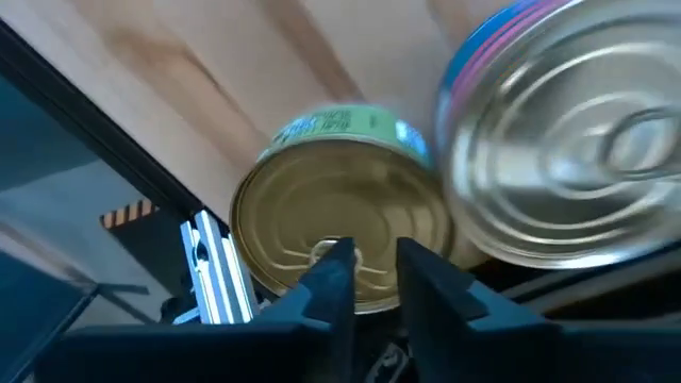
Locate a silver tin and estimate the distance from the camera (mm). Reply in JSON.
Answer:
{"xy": [570, 149], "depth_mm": 99}

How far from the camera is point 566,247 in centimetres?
11.7

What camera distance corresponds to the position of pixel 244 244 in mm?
136

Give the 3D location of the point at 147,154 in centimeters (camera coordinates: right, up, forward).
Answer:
(-9.1, 1.7, 15.5)

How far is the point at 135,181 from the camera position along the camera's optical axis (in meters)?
0.16

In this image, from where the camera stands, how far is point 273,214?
13.0cm

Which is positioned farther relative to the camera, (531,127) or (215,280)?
(215,280)

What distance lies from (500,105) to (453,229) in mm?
50

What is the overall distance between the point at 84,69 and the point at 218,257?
0.09 meters

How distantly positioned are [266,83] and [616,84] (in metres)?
0.11

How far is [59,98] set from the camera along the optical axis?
5.54 inches

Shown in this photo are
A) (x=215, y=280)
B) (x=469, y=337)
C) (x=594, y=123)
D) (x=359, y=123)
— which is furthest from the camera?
(x=215, y=280)

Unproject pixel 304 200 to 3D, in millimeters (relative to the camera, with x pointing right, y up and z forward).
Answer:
(-15, -3, 124)

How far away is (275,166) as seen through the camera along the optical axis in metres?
0.12

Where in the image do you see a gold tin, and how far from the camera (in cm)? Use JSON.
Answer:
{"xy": [341, 217], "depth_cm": 12.8}

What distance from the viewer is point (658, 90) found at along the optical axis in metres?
0.09

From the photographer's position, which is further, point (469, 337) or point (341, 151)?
point (341, 151)

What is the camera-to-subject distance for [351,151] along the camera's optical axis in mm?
112

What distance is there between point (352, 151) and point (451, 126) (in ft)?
0.10
